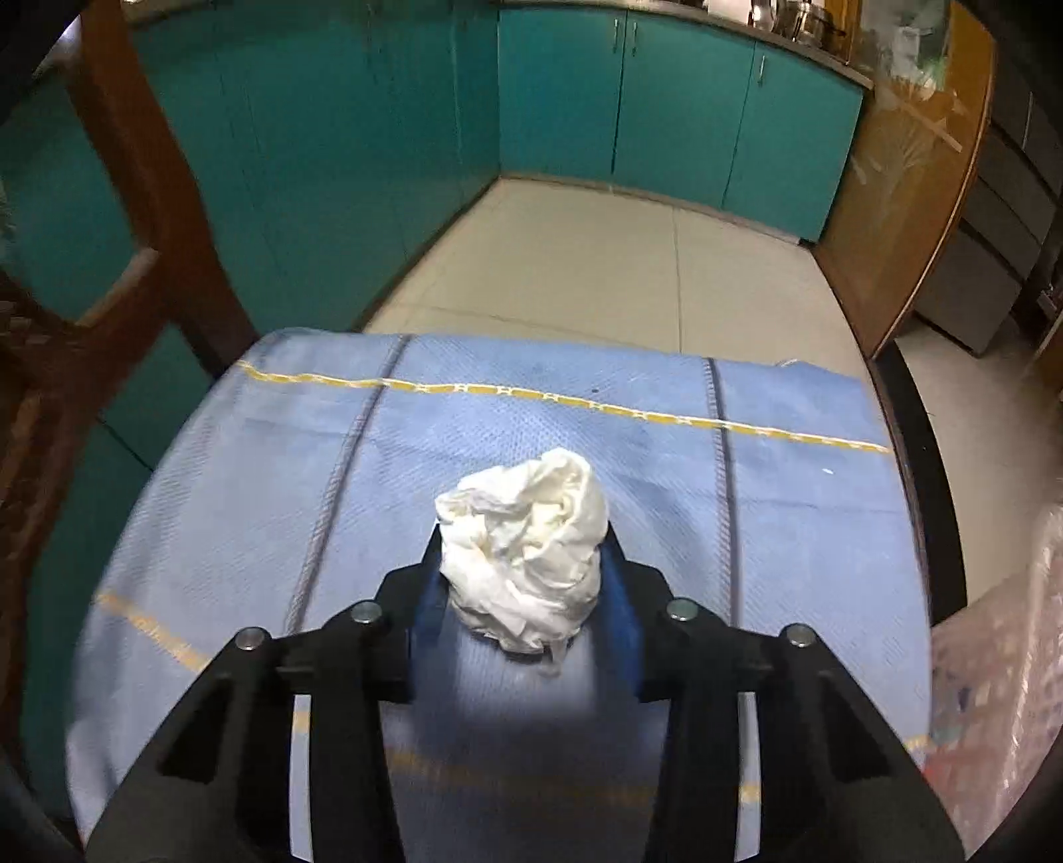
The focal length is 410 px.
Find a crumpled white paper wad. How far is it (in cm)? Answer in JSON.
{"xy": [525, 551], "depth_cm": 10.3}
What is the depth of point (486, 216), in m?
1.189
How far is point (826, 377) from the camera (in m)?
0.195
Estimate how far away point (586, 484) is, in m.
0.107
